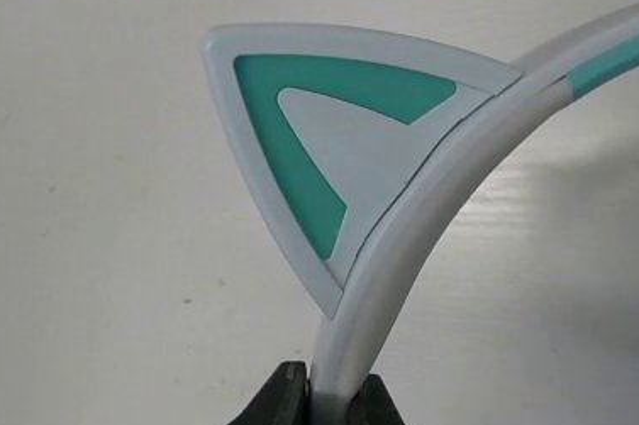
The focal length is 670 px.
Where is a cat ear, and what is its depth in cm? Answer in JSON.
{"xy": [336, 114], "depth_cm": 10.9}
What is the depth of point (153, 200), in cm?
38.6
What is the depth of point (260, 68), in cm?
10.8
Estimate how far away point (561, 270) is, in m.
0.310
